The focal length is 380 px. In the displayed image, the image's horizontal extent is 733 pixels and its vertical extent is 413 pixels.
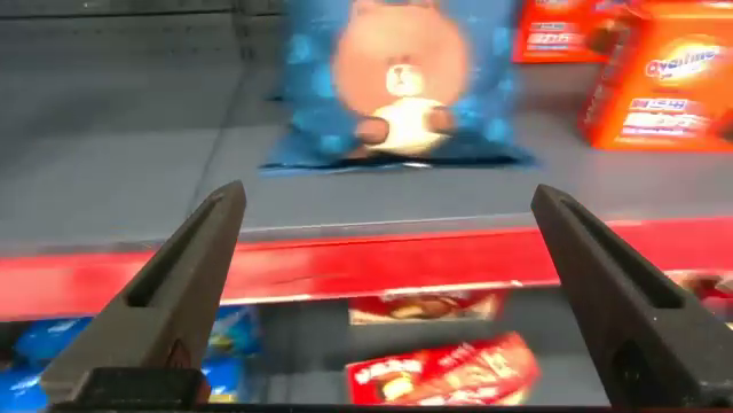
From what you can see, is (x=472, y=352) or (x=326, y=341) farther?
(x=326, y=341)

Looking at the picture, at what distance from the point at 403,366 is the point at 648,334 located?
47.9 centimetres

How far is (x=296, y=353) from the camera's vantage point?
25.13 inches

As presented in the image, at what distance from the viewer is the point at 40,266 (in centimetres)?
23.0

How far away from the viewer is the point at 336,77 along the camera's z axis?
0.795ft

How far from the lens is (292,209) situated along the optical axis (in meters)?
0.26

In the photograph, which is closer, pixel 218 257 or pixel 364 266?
pixel 218 257

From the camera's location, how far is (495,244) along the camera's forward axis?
24.6 cm

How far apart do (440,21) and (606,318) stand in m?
0.20

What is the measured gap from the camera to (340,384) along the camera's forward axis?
0.60 meters

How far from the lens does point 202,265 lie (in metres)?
0.09

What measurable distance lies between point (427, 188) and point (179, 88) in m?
0.30

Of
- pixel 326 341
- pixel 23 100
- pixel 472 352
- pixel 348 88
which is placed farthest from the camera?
pixel 326 341

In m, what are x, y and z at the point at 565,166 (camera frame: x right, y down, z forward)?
(0.154, -0.030, 0.286)

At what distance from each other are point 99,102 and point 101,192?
16.0 centimetres

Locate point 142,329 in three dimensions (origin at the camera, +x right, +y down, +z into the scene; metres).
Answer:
(-0.041, 0.023, 0.069)

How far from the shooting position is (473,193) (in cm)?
26.4

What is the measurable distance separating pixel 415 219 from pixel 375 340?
1.527 ft

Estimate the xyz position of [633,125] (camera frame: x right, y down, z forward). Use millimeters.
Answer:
(207, -62, 286)

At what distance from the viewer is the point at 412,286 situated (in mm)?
255

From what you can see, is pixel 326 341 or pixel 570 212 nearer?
pixel 570 212

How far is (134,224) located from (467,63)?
243 mm

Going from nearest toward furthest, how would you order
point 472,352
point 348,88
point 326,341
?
point 348,88
point 472,352
point 326,341
